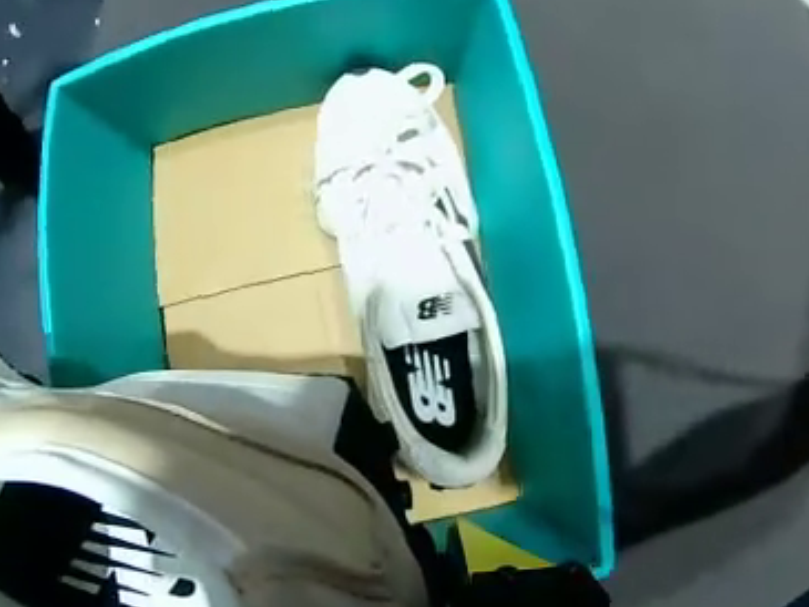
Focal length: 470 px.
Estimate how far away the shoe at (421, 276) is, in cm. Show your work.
Real size ≈ 7.6 cm
Edge pixels: (349, 295), (478, 263)
Size in the image = sqrt((478 - 349)^2 + (295 - 263)^2) = 133 px
Depth = focal length * real size / size in the image = 470 * 7.6 / 133 = 26.9 cm
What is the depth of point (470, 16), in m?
0.257
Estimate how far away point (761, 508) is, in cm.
40.4
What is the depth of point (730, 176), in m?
0.389
